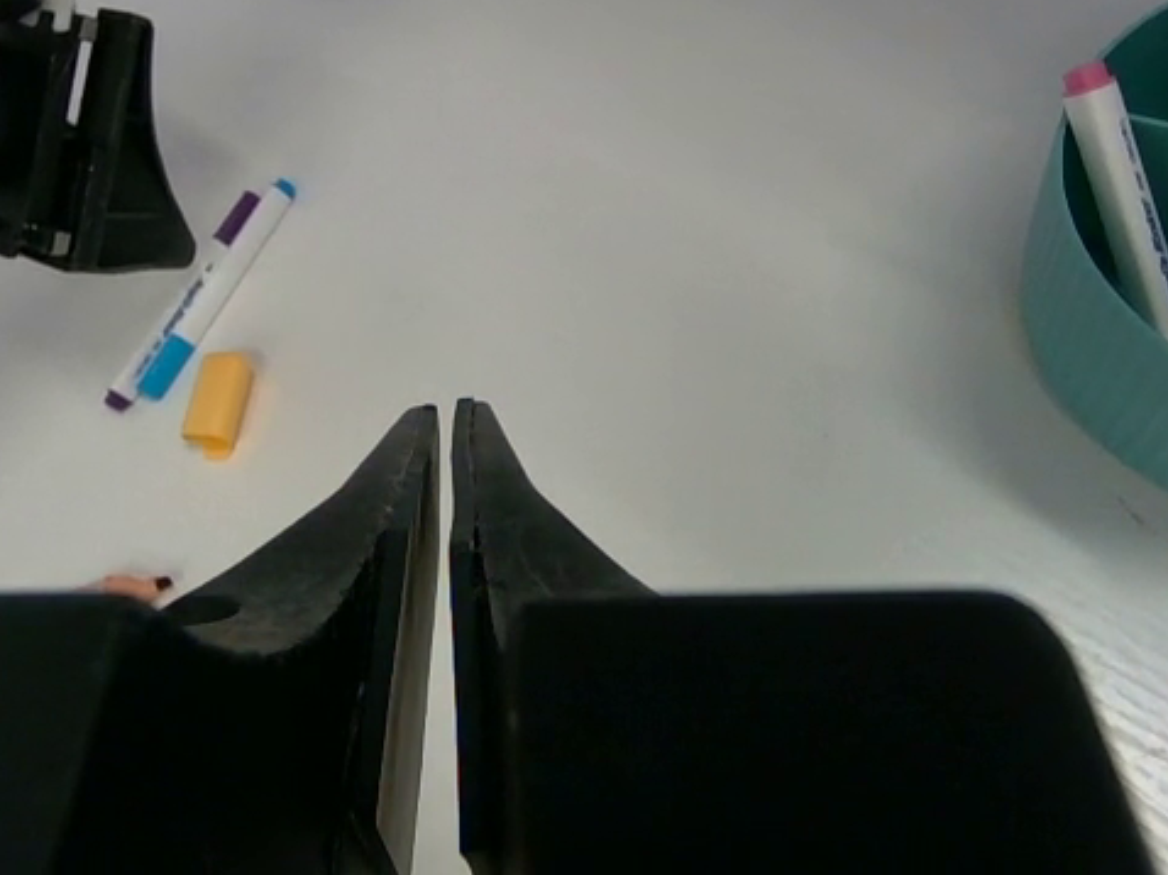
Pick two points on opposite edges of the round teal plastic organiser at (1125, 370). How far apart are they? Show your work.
Actual span ≈ 12.8 cm
Opposite edges: (1138, 25), (1138, 470)
Apparent span = 470 - 25 = 445 px
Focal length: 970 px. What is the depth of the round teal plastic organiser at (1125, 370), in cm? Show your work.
Depth = focal length * actual span / apparent span = 970 * 12.8 / 445 = 27.9 cm
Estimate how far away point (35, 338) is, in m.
0.485
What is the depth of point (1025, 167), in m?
0.367
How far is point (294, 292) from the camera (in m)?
0.447
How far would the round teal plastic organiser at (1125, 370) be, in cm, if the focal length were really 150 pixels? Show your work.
Depth = focal length * actual span / apparent span = 150 * 12.8 / 445 = 4.3 cm
